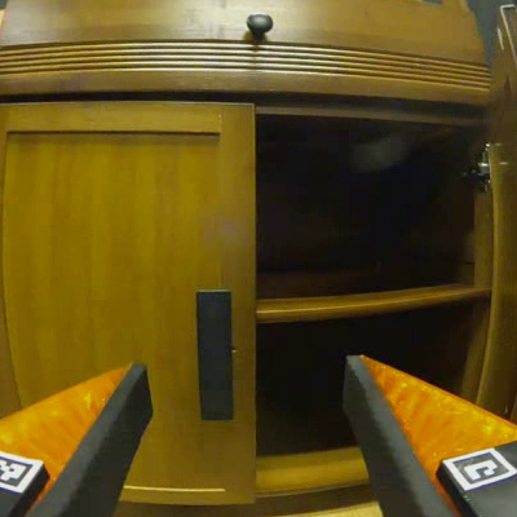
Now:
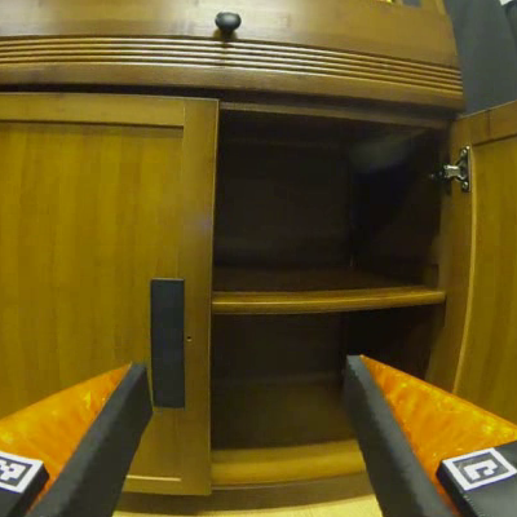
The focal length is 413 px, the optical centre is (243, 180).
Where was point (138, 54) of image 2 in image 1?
[167, 60]
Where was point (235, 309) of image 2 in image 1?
[278, 317]
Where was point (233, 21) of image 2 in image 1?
[264, 23]
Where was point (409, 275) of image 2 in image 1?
[444, 274]
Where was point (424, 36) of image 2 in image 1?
[450, 34]
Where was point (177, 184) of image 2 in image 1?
[216, 191]
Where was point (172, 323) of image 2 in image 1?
[219, 335]
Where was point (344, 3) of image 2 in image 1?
[370, 2]
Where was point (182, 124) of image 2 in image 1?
[218, 130]
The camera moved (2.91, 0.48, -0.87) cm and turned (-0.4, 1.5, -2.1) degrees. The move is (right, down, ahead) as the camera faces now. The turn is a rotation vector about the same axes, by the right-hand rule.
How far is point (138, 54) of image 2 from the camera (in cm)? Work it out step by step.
Match in image 1: (167, 60)
Lens distortion: too large to triangulate
Depth ≈ 41.8 cm
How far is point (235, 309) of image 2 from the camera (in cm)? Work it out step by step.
Match in image 1: (278, 317)
Lens distortion: too large to triangulate
Depth ≈ 41.0 cm
